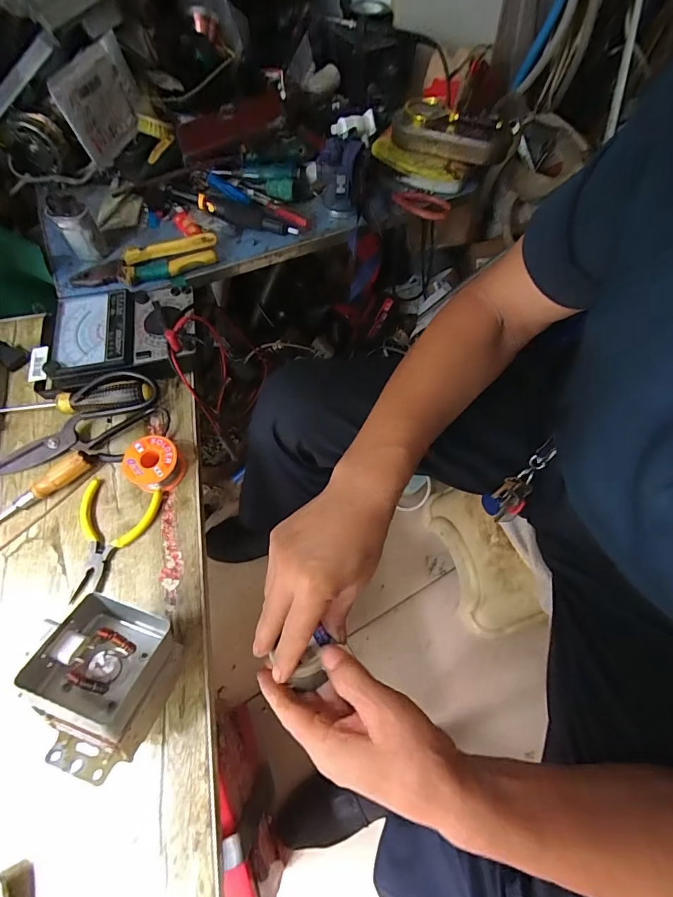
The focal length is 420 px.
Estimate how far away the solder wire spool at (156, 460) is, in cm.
43.4
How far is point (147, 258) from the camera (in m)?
0.558
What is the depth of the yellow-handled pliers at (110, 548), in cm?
41.3
